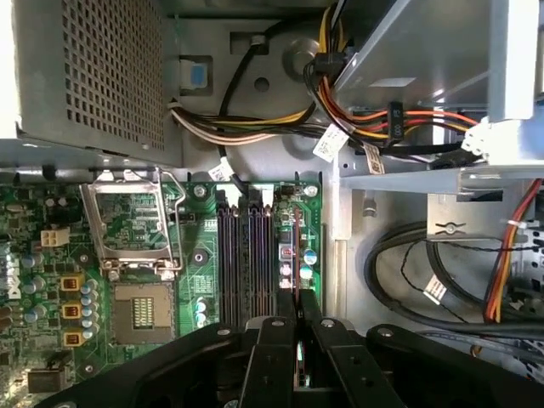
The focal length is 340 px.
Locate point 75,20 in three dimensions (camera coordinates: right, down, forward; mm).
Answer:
(-57, -54, 96)

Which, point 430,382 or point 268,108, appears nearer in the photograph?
point 430,382

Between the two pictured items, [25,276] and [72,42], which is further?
[25,276]

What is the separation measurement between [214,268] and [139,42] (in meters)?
0.137

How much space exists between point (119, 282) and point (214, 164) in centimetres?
10.0

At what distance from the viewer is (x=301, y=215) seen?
0.727 feet

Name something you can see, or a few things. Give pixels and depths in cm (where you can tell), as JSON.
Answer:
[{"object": "ram", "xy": [297, 229]}, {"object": "empty processor socket", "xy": [143, 314], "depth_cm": 22.2}]

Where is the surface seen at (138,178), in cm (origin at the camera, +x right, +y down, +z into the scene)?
(-7.7, -1.7, 19.1)

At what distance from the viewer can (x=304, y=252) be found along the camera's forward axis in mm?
219

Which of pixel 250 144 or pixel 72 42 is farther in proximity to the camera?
pixel 250 144

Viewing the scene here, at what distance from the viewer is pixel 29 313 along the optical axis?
21.9cm

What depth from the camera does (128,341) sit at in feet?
0.730

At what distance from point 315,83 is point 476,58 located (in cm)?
7.1

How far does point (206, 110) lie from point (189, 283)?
11.6 centimetres

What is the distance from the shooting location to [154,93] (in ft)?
0.561

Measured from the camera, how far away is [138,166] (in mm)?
178

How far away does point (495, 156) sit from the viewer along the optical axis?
7.7 cm

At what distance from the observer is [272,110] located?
8.86 inches
